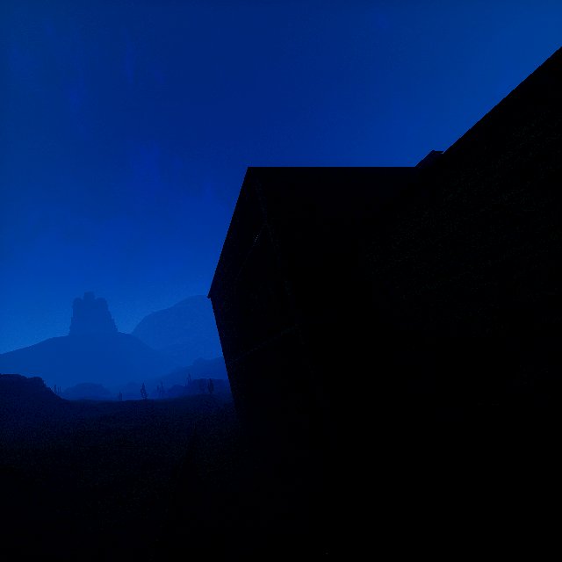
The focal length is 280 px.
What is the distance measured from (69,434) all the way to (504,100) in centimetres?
3333

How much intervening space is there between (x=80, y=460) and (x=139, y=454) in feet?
12.0

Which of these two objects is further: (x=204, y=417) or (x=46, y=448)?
(x=204, y=417)

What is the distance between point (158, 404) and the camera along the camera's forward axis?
1719 inches

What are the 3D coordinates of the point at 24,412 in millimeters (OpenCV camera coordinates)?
(-31278, 15987, 34219)

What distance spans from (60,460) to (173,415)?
19.1 metres

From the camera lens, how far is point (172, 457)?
19203mm

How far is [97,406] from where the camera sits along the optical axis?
43156mm

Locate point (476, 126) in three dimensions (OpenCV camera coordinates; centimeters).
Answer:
(366, -289, 527)

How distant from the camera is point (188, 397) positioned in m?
54.1

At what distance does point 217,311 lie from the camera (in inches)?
907

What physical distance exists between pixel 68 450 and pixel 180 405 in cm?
2705

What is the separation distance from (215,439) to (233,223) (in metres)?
16.6

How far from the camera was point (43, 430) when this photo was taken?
2772 cm

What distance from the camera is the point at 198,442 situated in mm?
21797

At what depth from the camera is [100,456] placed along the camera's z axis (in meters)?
17.8

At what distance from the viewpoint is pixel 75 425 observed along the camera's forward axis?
29891mm

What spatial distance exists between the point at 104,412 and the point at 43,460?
93.5 feet

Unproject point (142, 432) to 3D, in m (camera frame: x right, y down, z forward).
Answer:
(-12.26, 13.43, 24.91)

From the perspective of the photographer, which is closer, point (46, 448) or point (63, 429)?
point (46, 448)
